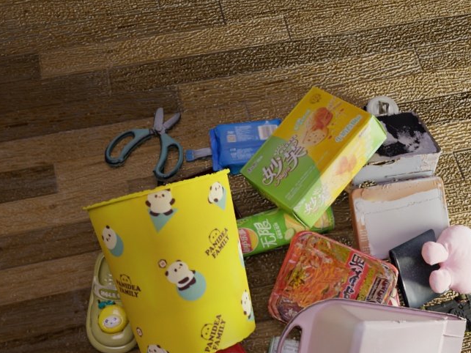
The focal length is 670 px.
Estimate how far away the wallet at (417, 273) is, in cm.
117.5
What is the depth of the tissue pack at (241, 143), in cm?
125.4
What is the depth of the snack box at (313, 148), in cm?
114.8
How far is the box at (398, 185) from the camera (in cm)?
120.9
